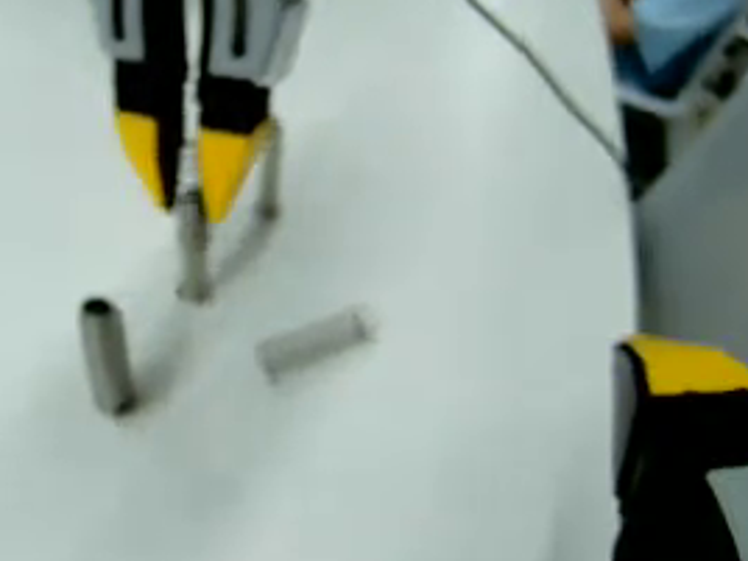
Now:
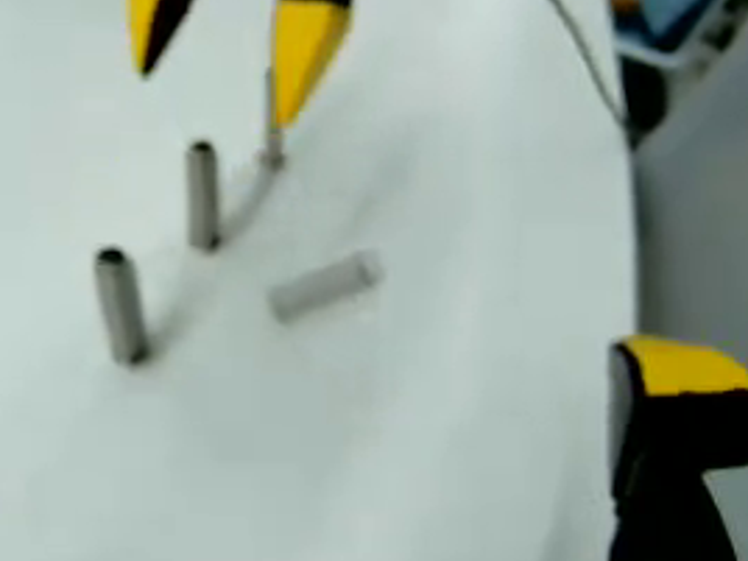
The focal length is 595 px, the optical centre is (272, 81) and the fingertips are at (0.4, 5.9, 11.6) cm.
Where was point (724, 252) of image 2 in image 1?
[725, 299]
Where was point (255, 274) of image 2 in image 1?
[245, 327]
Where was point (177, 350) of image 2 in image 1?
[165, 401]
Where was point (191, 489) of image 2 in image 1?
[178, 542]
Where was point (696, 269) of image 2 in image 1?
[699, 314]
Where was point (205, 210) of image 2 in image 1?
[194, 262]
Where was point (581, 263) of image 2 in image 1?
[580, 315]
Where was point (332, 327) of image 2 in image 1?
[324, 381]
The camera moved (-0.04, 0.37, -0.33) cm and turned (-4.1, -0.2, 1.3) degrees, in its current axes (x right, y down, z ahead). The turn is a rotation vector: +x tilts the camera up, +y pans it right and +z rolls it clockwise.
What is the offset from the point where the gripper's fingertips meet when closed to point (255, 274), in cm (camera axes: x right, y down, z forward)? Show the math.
Match in image 1: (245, 327)
Lens distortion: too large to triangulate
Estimated depth: about 26.5 cm
Right of the camera: about -0.8 cm
Down from the camera: about 8.9 cm
From the fingertips = (right, down, depth) - fingertips = (-0.8, 8.9, 26.5) - (0.4, 5.9, 11.6) = (-1.2, 3.0, 14.9) cm
Between the fingers? no
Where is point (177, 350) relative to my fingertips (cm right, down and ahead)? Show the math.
Match in image 1: (165, 401)
Lens distortion: too large to triangulate
Estimated depth: about 22.5 cm
Right of the camera: about -3.9 cm
Down from the camera: about 11.1 cm
From the fingertips = (right, down, depth) - fingertips = (-3.9, 11.1, 22.5) - (0.4, 5.9, 11.6) = (-4.3, 5.2, 10.9) cm
Between the fingers? no
